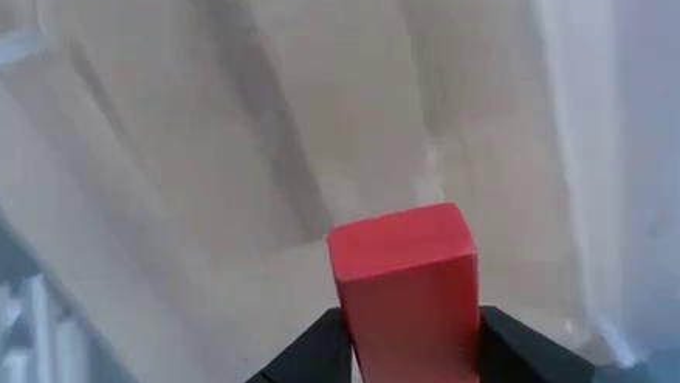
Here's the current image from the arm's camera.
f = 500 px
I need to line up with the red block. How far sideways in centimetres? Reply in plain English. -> The left/right gap between the gripper fingers and the red block measures 0.4 cm to the left.
